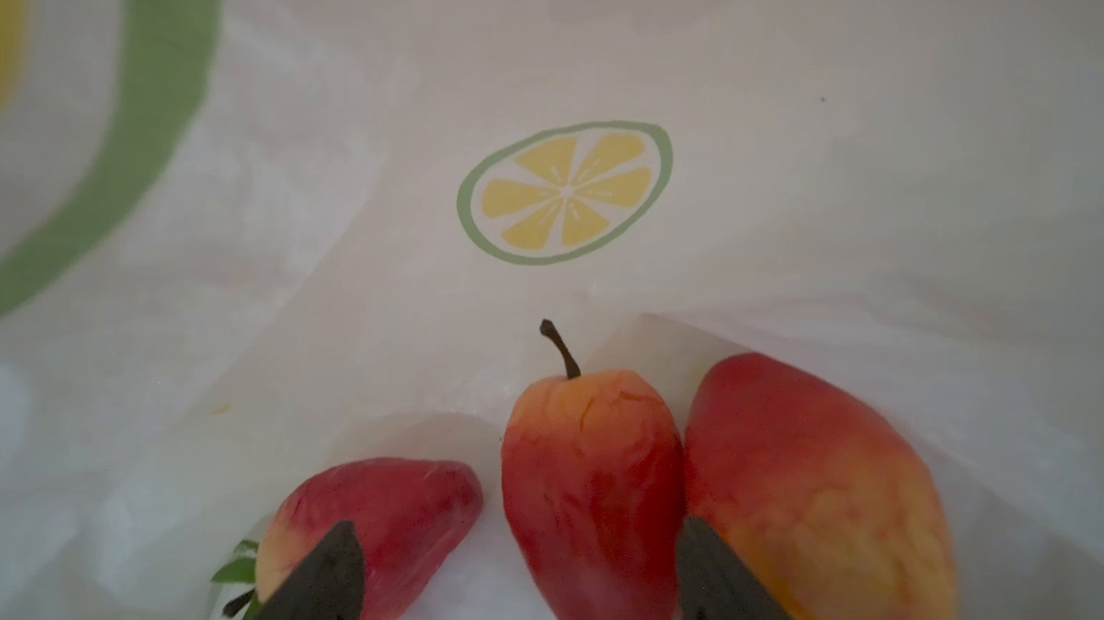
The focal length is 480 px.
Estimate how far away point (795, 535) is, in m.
0.100
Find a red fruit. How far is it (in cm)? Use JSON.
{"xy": [410, 504], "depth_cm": 15.2}
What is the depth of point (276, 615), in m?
0.068
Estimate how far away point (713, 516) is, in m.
0.111
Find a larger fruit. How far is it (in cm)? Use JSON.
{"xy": [591, 439], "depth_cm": 13.1}
